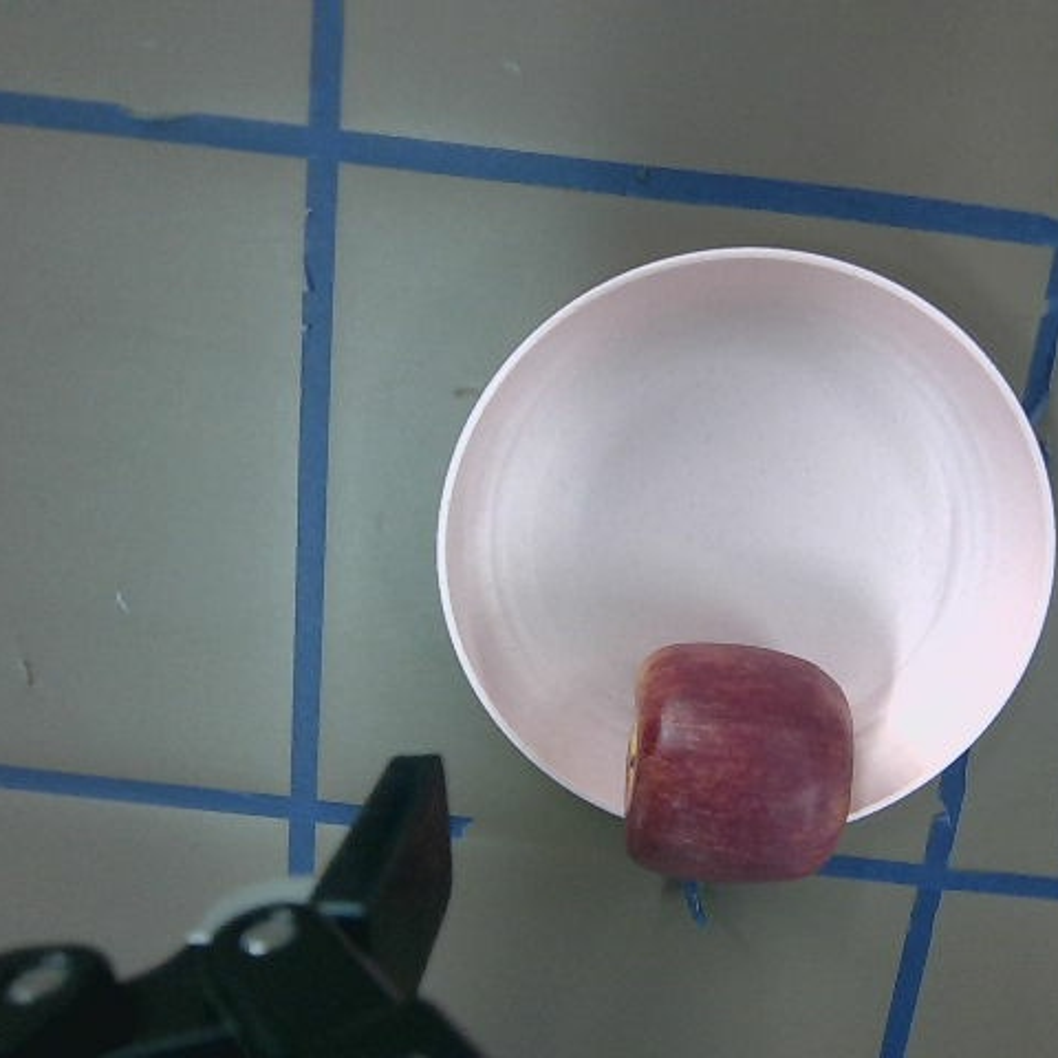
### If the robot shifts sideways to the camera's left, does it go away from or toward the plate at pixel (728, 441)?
away from

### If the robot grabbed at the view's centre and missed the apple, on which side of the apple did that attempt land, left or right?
left

